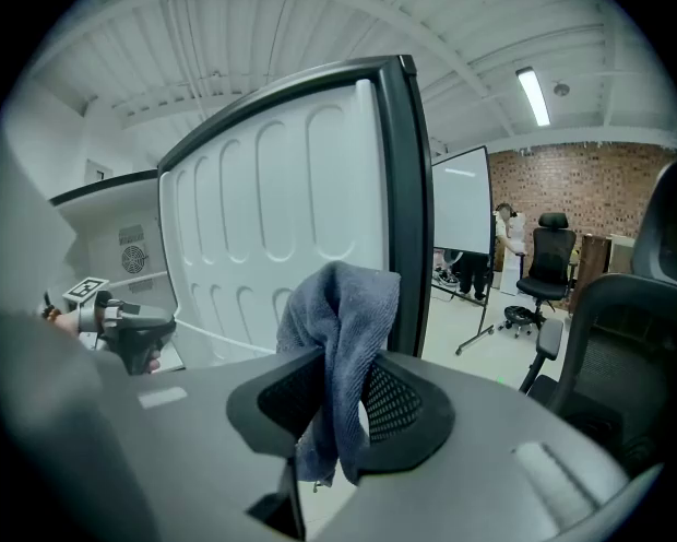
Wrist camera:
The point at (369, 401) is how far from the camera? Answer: 0.084 m.
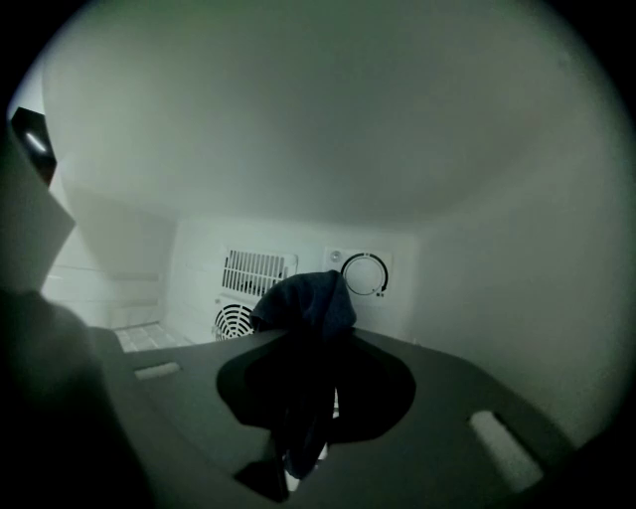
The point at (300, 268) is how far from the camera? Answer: 0.151 m.
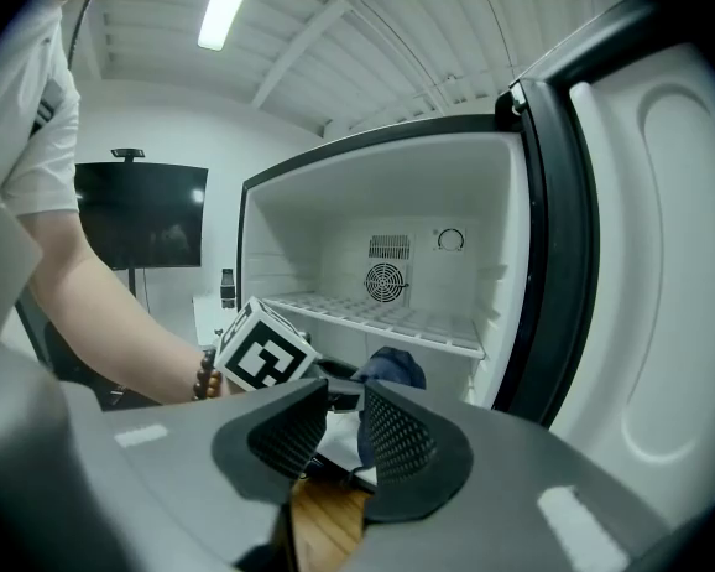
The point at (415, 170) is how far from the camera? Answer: 0.188 m.
